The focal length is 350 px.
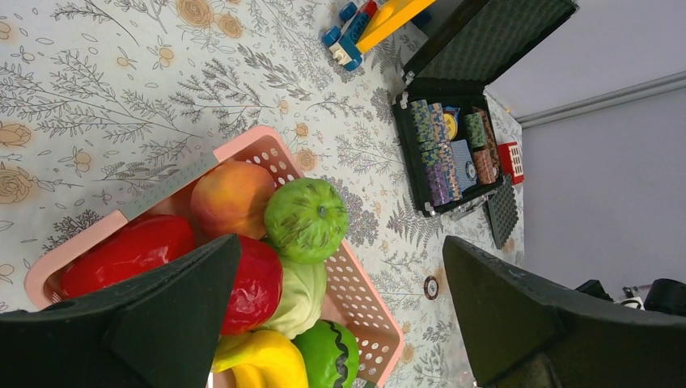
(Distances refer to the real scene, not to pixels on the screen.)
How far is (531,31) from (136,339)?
0.73m

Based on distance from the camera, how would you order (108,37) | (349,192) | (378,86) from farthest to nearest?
1. (378,86)
2. (349,192)
3. (108,37)

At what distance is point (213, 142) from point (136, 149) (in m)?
0.07

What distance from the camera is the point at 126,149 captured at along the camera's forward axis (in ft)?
1.02

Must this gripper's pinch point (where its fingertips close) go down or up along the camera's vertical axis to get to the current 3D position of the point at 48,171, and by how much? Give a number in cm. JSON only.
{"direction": "up", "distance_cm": 3.9}

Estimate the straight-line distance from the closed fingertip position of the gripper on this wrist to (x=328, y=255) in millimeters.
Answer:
151

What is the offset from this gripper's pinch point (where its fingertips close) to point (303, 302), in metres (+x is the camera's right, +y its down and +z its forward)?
(-0.034, 0.075, 0.159)

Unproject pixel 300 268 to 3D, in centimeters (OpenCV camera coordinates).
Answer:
(-4.0, 6.5, 31.7)

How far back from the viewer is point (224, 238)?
134 mm

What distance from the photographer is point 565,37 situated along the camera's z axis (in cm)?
68.3

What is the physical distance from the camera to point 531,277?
3.80 inches

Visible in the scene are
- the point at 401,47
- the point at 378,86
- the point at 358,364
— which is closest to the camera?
the point at 358,364

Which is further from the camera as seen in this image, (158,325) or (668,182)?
(668,182)

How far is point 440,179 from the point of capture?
1.870 ft

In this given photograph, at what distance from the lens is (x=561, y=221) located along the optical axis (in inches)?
33.96

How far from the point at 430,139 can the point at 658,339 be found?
1.765 feet

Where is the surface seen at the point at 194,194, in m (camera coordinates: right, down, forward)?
(-0.130, -0.003, 0.301)

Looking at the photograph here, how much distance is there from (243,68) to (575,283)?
2.785ft

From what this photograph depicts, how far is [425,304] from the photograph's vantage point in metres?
0.57

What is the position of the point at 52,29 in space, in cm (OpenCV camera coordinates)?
(-24.2, -13.9, 28.5)

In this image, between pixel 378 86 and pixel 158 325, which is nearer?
pixel 158 325

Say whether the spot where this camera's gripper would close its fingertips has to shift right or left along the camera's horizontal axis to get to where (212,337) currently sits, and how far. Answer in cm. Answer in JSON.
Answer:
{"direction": "left", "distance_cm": 4.3}

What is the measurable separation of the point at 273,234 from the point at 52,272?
0.14 meters

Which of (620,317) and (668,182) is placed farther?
(668,182)

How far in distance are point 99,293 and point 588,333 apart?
10.4 cm

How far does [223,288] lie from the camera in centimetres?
13.0

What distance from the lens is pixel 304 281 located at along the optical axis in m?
0.32
